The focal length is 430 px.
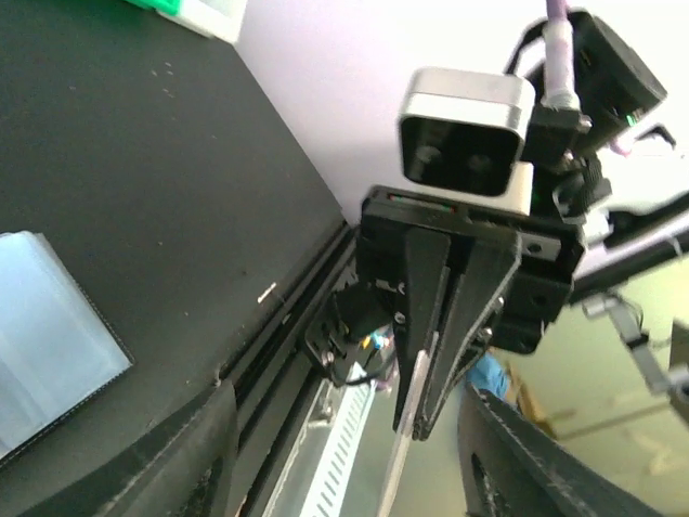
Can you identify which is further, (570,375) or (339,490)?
(570,375)

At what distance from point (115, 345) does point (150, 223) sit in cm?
11.6

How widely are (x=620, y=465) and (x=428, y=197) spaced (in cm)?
274.2

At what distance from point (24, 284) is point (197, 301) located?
0.128m

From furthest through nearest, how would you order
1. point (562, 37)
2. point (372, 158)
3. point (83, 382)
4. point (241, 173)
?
point (372, 158) > point (241, 173) > point (83, 382) > point (562, 37)

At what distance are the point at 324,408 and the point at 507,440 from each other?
0.347 meters

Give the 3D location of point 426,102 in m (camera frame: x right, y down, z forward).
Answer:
(0.028, -0.053, 0.143)

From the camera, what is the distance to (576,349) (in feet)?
6.763

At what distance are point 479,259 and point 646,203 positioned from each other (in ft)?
1.092

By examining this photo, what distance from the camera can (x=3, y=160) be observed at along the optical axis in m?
0.254

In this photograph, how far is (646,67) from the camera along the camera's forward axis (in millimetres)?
203

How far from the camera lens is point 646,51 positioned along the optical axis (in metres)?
0.583

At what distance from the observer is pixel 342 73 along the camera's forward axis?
0.698 metres

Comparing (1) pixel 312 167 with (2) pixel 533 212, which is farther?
(1) pixel 312 167

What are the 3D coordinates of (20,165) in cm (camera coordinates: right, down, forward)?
(-20.1, -5.8, 26.1)

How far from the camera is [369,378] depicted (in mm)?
497

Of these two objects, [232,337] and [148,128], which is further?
[148,128]

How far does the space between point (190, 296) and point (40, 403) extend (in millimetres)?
137

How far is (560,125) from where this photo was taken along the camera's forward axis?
0.135 m

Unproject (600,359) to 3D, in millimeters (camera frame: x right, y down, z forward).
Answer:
(1252, 492, 2054)

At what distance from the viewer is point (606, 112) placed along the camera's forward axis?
7.88 inches

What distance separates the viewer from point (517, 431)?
7.0cm

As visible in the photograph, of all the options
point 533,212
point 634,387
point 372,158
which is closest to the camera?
point 533,212
